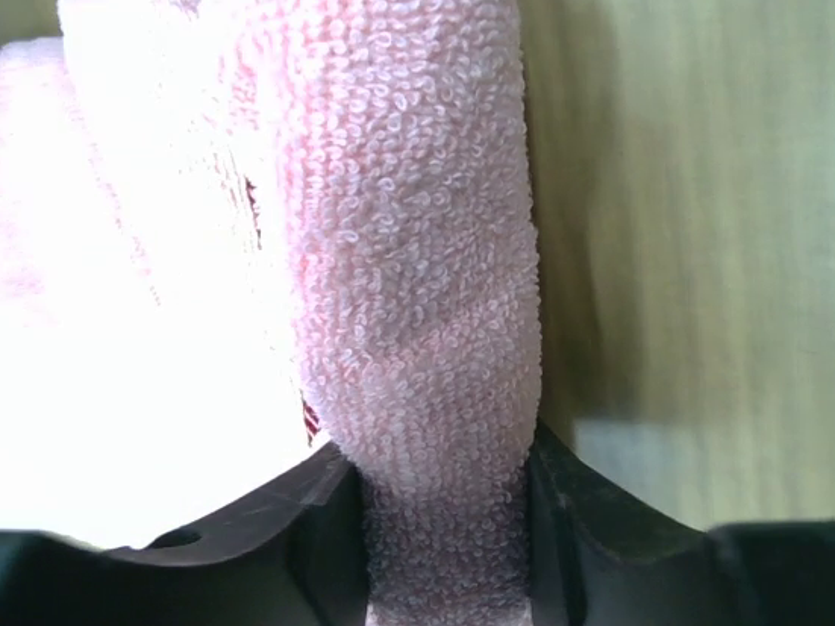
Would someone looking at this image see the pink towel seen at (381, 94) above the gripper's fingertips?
yes
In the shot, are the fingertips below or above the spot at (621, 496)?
above
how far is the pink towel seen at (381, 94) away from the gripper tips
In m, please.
0.083 m
